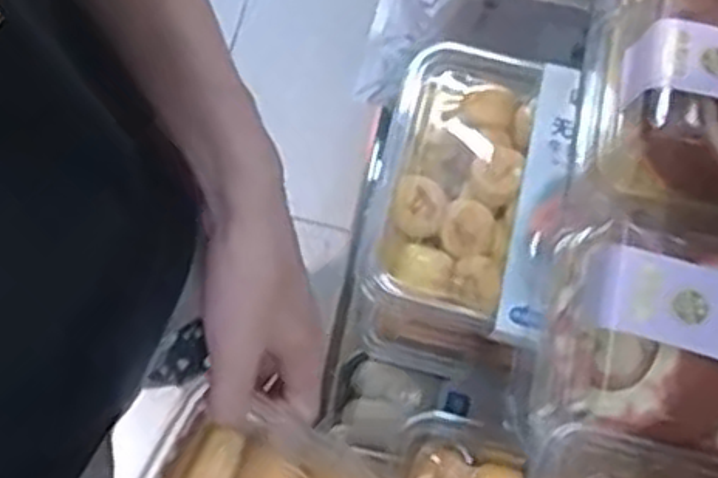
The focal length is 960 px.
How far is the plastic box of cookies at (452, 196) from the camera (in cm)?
56.1
